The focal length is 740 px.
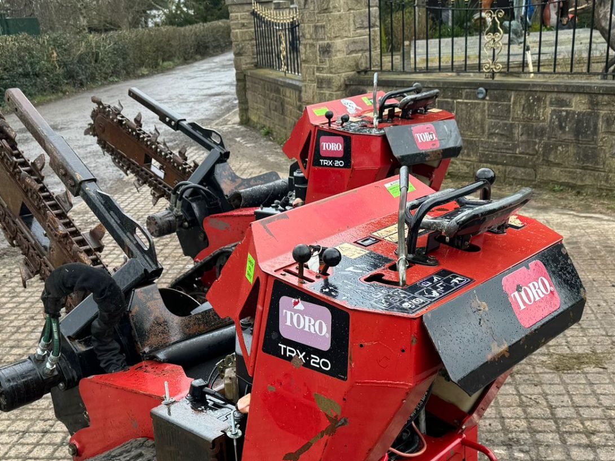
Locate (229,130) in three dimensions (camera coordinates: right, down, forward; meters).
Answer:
(-1.72, -2.16, 16.39)

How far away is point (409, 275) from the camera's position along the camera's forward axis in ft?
7.32

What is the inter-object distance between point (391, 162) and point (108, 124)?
2.68 metres

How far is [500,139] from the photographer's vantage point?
10.2 m

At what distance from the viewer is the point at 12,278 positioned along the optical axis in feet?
27.1

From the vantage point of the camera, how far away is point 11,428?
5.04 m

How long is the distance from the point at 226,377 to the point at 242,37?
14516 millimetres

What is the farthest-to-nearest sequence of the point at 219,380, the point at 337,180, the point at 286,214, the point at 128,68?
the point at 128,68 → the point at 337,180 → the point at 219,380 → the point at 286,214

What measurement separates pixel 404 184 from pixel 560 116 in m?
8.06

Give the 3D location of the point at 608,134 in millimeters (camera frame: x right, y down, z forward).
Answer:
(3672, -1149, 9235)

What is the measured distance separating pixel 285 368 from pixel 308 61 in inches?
394

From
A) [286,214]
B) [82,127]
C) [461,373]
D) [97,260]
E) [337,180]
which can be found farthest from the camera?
[82,127]

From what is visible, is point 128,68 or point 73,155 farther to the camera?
point 128,68

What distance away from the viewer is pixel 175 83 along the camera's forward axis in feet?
89.0

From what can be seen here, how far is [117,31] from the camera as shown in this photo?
1243 inches

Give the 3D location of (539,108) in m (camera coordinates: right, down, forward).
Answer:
(2.98, -1.54, 9.73)

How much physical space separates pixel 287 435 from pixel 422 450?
941 mm

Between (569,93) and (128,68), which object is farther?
(128,68)

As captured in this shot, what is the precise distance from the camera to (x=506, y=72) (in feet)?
34.2

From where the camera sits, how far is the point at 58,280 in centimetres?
325

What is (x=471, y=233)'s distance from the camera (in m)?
2.35

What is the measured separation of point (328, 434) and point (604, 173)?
8.19 metres

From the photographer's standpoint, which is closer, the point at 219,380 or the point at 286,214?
the point at 286,214
